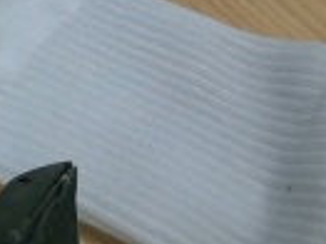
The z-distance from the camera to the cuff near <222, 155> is 0.140 metres.
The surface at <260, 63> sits 0.152 metres from the camera.
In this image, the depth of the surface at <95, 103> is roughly 0.151 metres.
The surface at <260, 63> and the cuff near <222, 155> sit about 0.030 metres from each other.
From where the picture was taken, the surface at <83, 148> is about 0.143 metres away.
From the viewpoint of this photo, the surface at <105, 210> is 0.133 metres away.
